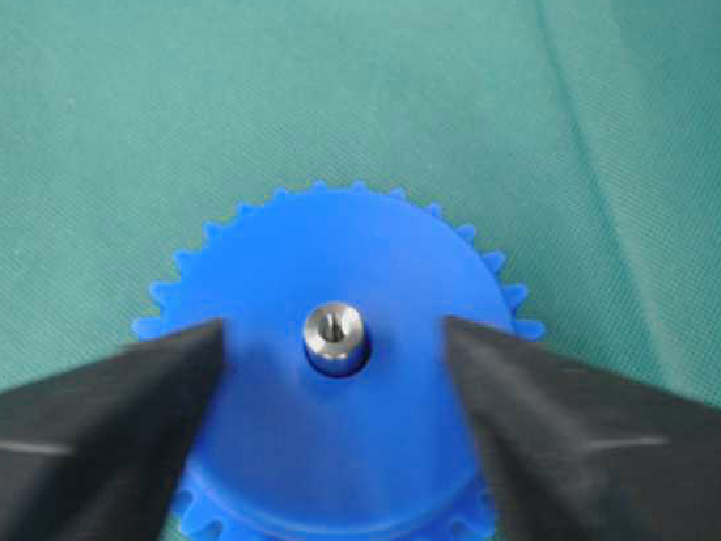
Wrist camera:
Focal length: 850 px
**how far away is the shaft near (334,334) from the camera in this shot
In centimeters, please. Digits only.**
15.3

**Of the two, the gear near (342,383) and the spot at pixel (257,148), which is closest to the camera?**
gear near (342,383)

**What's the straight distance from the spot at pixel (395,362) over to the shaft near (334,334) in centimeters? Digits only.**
1.3

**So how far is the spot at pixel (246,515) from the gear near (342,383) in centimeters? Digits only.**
2.9

